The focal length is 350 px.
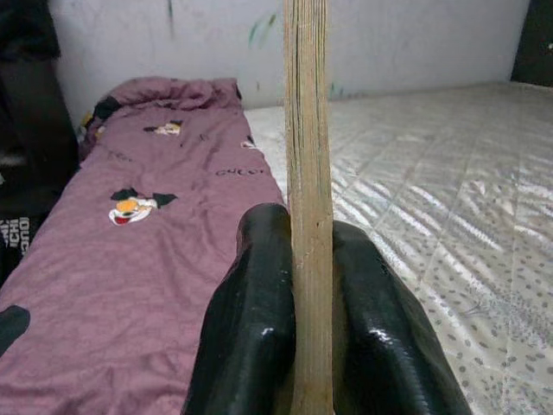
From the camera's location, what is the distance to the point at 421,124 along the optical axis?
1.083 m

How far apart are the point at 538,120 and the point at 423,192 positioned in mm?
681

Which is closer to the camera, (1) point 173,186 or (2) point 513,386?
(2) point 513,386

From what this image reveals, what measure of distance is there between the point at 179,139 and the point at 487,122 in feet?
3.026

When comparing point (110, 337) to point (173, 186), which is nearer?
point (110, 337)

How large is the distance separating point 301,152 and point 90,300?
1.454 feet

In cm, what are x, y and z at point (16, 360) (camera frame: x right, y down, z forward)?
(-25.8, 15.4, 34.9)

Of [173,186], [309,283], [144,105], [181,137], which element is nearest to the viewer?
[309,283]

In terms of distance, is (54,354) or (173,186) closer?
(54,354)

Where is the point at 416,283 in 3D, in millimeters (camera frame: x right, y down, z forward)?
(180, 100, 449)

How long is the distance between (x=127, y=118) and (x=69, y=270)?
2.633 feet

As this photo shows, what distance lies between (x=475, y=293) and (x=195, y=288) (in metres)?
0.343

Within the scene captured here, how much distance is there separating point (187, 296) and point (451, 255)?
36.5 centimetres

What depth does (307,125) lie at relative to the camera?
71 mm

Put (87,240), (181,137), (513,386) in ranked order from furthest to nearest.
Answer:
1. (181,137)
2. (87,240)
3. (513,386)

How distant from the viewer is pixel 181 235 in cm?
54.6

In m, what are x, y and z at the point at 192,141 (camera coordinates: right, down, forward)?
(-0.226, -0.170, 0.937)

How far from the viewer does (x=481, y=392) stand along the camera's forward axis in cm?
31.7

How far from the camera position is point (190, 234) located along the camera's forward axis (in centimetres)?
54.5

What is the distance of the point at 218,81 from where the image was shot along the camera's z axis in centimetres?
125.0

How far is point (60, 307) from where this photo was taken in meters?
0.419

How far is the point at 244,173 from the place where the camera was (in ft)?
2.445

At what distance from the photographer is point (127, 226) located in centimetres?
58.8
